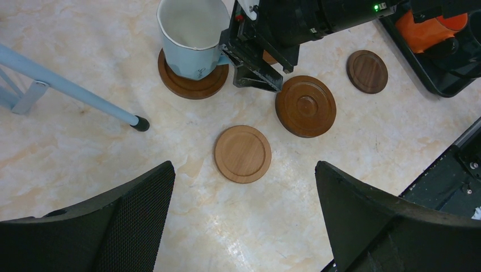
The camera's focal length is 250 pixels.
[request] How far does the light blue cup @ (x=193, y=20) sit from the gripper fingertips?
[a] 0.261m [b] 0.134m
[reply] [a]
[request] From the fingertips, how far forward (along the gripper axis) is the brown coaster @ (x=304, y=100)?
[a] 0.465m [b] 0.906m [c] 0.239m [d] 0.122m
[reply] [c]
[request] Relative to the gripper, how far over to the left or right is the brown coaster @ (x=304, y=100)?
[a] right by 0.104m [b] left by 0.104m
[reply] [a]
